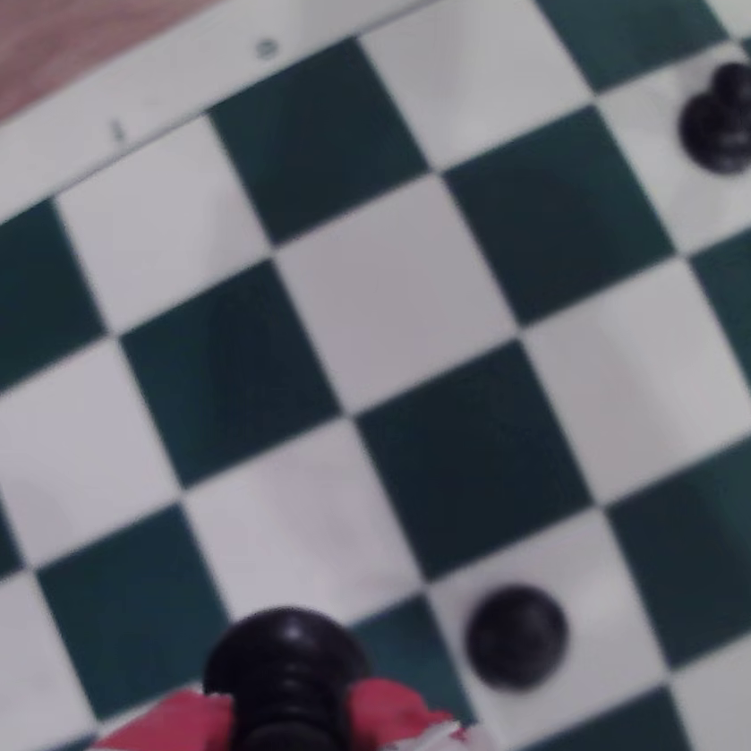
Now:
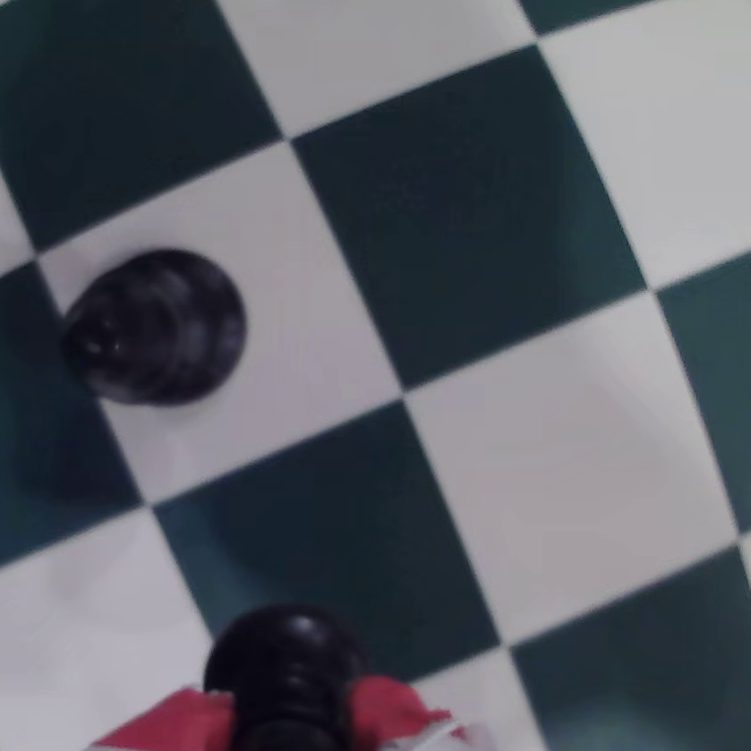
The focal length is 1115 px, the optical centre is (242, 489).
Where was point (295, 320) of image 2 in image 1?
[604, 632]
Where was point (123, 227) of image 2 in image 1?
[488, 568]
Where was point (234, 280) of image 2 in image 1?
[563, 606]
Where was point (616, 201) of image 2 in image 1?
out of view
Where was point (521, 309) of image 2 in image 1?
[747, 617]
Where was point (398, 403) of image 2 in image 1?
[668, 685]
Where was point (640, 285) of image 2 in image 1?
out of view
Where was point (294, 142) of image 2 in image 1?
[603, 508]
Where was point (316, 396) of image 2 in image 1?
[616, 682]
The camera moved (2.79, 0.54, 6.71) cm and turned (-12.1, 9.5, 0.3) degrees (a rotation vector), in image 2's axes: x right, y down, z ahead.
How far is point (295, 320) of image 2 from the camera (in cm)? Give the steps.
In image 1: (604, 632)
Lens distortion: too large to triangulate
Depth by eye: about 14.2 cm
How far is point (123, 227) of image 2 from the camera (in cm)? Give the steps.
In image 1: (488, 568)
Lens distortion: too large to triangulate
Depth by eye: about 14.2 cm
